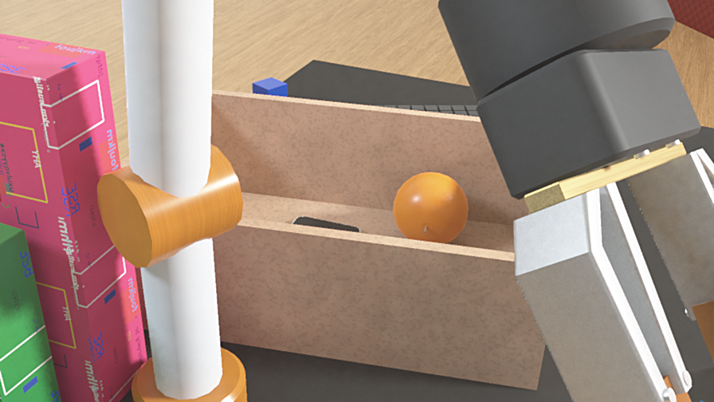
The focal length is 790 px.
Q: What's the depth to the surface at 490,377? Measure in cm.
A: Roughly 63.7cm from the viewpoint.
Q: Checking: how far is the surface at 444,279 from my camera right now? Measure in cm.
A: Roughly 59.9cm.
Q: Estimate how far from the lens the surface at 519,209 is. Measure in cm.
A: Depth: 83.8cm.
Q: please estimate depth for the surface at 568,242
Measure in cm.
A: It's roughly 22.5cm from the lens.
Q: Estimate how far the surface at 627,174 lies from the surface at 678,219 in the physical scene. Measure in cm.
A: Estimated: 5.7cm.
Q: Find the depth of the surface at 584,105. Measure in cm.
A: About 24.1cm.
